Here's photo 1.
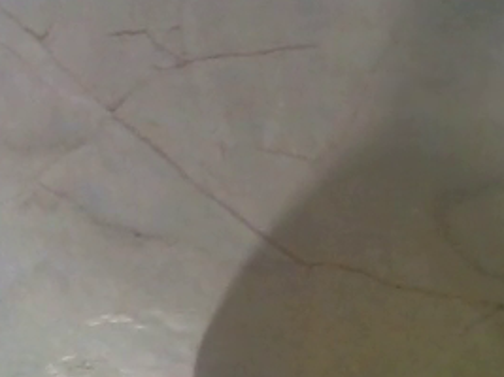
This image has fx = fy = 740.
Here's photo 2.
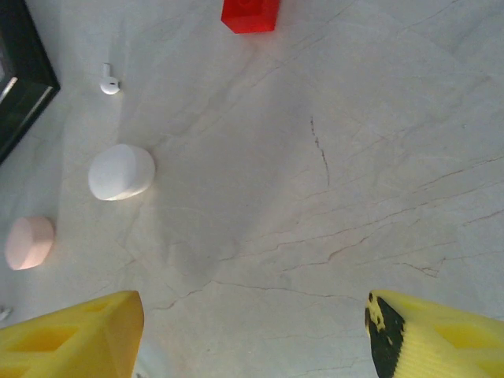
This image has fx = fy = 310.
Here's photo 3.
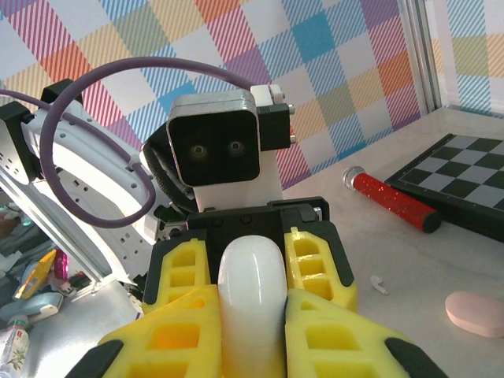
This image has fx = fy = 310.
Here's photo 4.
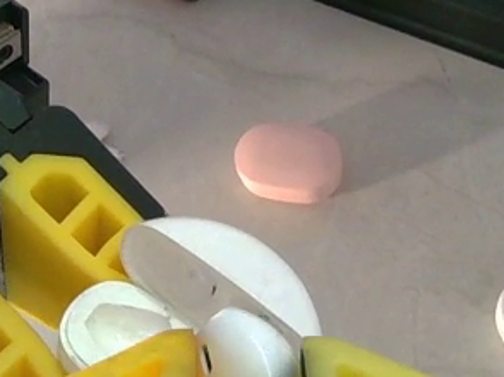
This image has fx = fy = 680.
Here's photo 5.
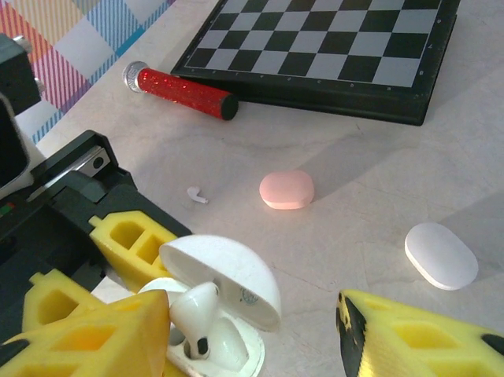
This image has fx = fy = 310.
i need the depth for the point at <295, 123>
15.9 in.

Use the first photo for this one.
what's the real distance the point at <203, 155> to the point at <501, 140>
1.3 in.

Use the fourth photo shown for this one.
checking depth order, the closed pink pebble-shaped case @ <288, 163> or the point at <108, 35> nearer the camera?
The closed pink pebble-shaped case @ <288, 163>.

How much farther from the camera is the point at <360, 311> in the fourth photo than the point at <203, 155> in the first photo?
10.5 in.

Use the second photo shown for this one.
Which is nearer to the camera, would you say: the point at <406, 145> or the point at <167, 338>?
The point at <406, 145>.

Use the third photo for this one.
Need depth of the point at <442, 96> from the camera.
31.7 in.

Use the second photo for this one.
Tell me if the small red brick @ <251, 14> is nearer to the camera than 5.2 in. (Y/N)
N.

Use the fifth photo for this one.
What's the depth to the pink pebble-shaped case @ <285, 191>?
13.1 in.

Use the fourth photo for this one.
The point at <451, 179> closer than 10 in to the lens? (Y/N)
N.

